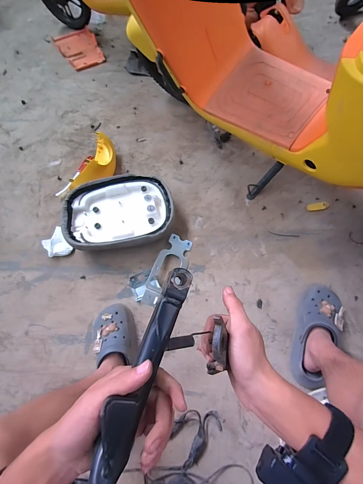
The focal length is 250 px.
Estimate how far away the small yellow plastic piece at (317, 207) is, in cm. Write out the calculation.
Endpoints: (306, 208), (329, 204)
Actual span ≈ 8.3 cm
Apparent span = √((329 − 306)² + (208 − 204)²) = 23 px
Distance = focal length × actual span / apparent span = 250 × 8.3 / 23 = 90.2 cm
